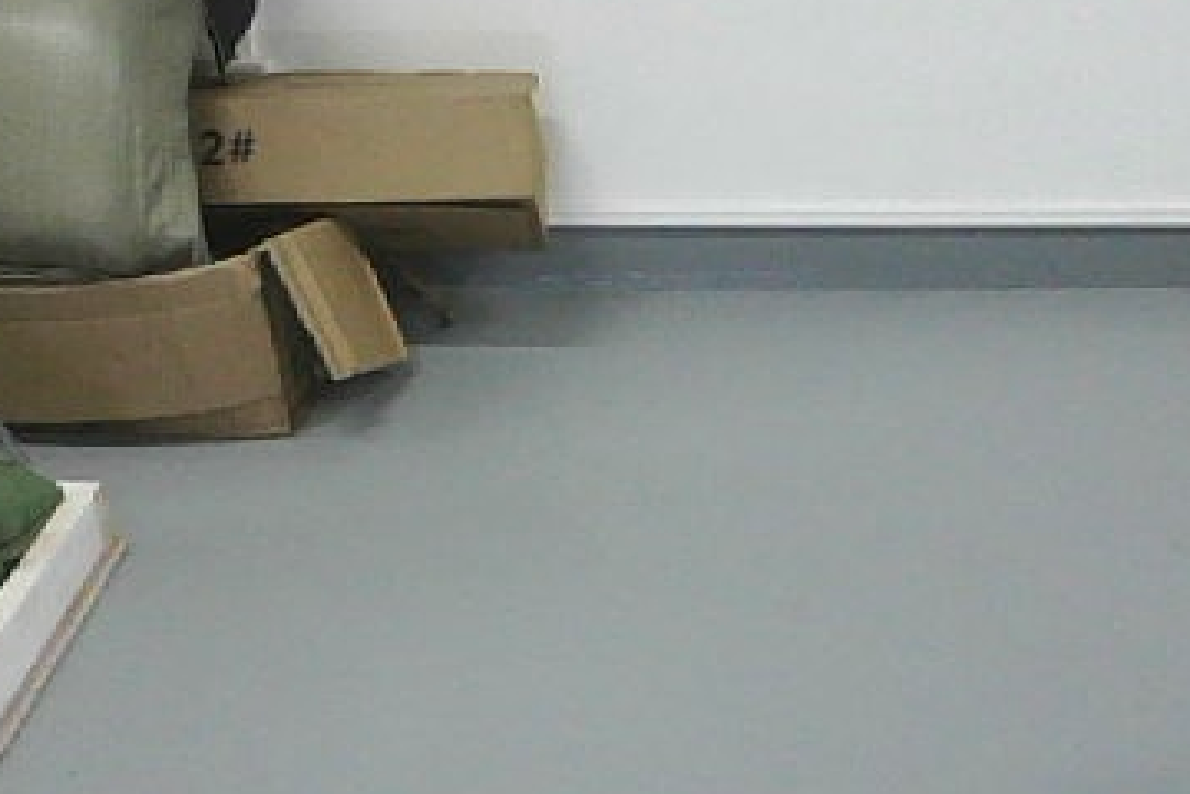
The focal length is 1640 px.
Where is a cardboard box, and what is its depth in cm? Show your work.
Location: (428, 160)
Edge pixels: (368, 74), (368, 246)
Apparent size = 246 − 74 = 172 px
Real size ≈ 24.7 cm
Distance from the camera = focal length × real size / apparent size = 1640 × 24.7 / 172 = 235.5 cm
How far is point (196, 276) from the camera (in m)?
2.106
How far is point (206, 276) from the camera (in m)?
2.110
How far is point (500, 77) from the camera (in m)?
2.444
